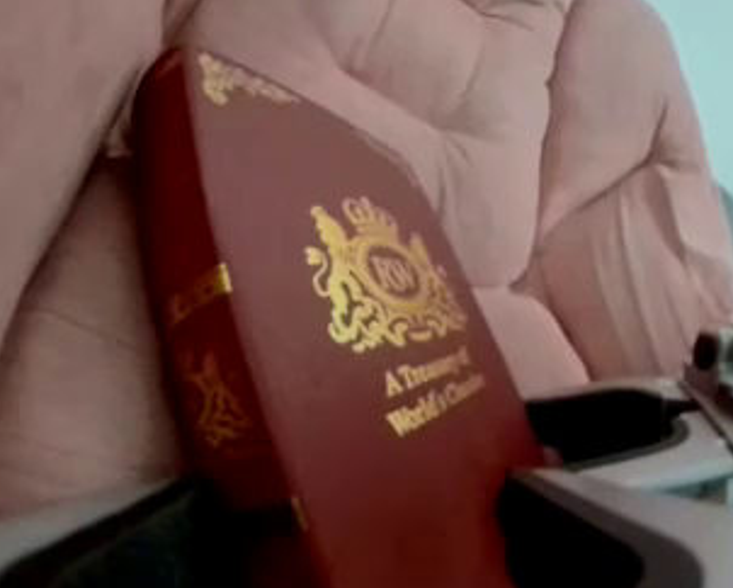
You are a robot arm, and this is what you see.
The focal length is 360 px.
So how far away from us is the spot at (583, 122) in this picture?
Depth: 34.2 cm.
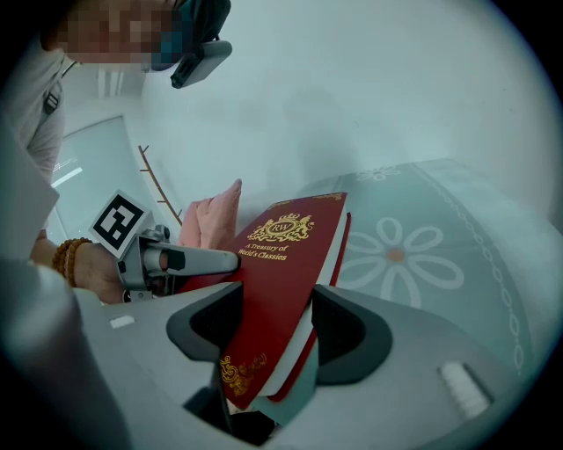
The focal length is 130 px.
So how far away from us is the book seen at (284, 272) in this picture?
Depth: 10.7 cm.
